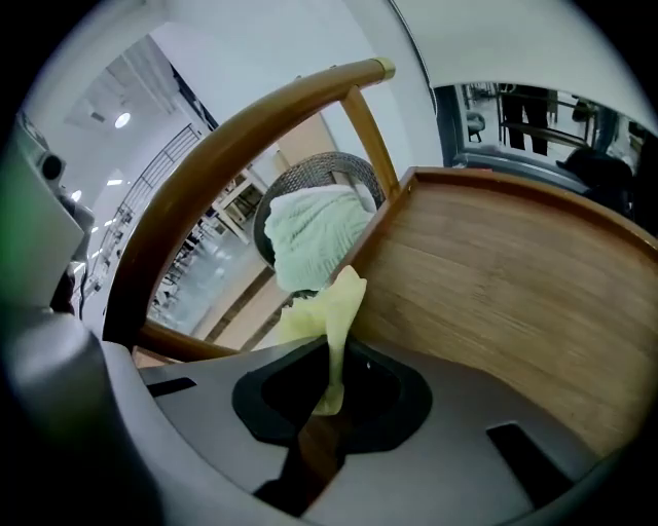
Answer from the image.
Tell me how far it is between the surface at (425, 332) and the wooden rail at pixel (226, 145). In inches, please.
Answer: about 6.1 inches
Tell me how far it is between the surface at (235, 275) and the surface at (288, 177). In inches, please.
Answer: about 45.1 inches
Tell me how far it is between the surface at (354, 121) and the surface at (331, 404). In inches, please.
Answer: about 9.1 inches
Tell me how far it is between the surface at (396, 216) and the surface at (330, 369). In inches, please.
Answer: about 5.8 inches
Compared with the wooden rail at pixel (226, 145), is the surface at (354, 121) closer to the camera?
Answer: nope
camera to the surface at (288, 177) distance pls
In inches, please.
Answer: about 26.1 inches
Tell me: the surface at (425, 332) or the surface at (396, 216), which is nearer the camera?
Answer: the surface at (425, 332)
